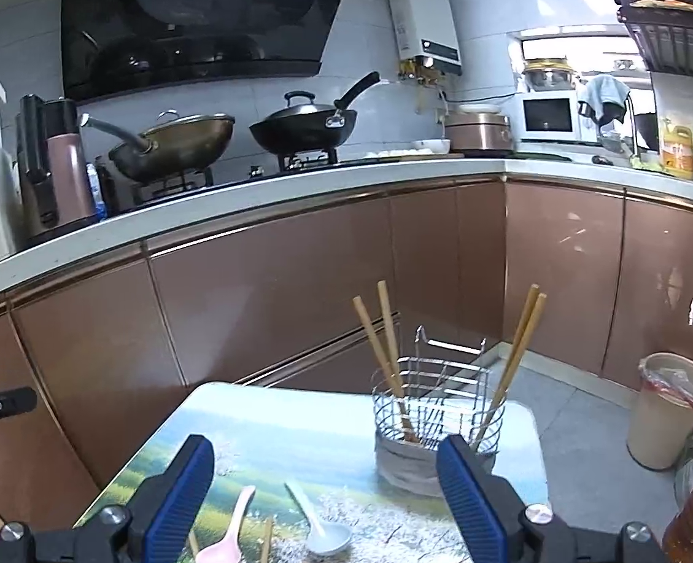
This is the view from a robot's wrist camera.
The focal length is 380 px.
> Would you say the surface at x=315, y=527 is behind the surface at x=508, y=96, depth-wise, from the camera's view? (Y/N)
N
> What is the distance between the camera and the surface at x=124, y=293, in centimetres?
I'd say 55.8 cm.
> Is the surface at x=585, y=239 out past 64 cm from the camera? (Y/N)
Y
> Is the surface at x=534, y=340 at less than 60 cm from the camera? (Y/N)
N
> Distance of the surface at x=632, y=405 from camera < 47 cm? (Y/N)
N
